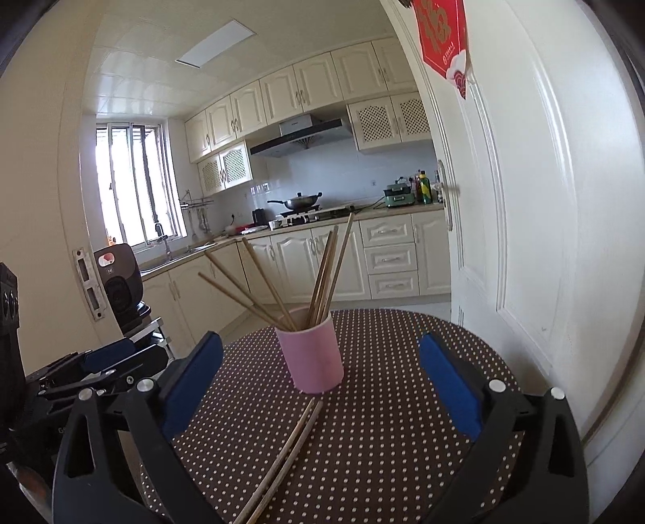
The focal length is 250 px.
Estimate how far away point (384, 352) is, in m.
0.386
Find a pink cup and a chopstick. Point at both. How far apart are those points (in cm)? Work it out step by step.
Pink cup: at (312, 353), depth ≈ 30.4 cm
Chopstick: at (269, 475), depth ≈ 19.5 cm
Difference in the image plane ≈ 12.4 cm
Depth difference = 30.4 - 19.5 = 10.9 cm
Straight-line distance = sqrt(difference in the image plane^2 + depth difference^2) = sqrt(12.4^2 + 10.9^2) = 16.5 cm
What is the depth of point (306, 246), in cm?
204.0
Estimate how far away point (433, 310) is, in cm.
172.1
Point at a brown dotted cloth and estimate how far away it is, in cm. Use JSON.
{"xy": [383, 450], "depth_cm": 20.9}
